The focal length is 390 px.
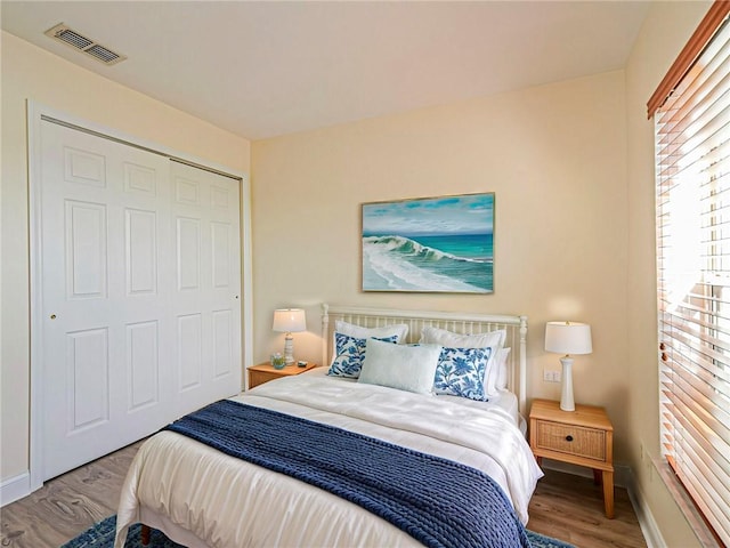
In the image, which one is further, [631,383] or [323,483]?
[631,383]

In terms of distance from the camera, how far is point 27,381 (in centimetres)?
244

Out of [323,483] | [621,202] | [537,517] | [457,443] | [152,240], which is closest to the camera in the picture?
[323,483]

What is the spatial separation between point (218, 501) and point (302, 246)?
2.54m

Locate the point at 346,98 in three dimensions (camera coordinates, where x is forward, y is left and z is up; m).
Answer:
(3.09, 0.15, 1.38)

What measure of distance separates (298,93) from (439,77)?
1063 mm

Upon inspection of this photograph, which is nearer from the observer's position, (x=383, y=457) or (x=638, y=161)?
(x=383, y=457)

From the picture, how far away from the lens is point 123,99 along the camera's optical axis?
297 cm

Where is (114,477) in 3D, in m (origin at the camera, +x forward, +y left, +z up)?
(2.62, 1.67, -1.35)

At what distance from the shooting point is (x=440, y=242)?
315 centimetres

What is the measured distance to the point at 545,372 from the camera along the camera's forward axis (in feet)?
9.15

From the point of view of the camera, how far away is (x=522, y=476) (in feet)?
6.01

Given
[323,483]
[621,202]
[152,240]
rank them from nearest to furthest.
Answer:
1. [323,483]
2. [621,202]
3. [152,240]

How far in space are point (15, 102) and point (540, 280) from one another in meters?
3.57

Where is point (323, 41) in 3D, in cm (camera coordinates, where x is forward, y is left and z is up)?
(233, 25, 137)

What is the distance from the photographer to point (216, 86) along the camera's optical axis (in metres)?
2.90

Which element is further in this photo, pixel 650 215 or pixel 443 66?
pixel 443 66

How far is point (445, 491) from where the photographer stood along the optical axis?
141 centimetres

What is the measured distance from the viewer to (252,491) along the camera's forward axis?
1.52m

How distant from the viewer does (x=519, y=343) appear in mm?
2850

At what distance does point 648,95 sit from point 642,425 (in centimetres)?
179

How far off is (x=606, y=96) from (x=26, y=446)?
4.34m

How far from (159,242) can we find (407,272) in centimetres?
207
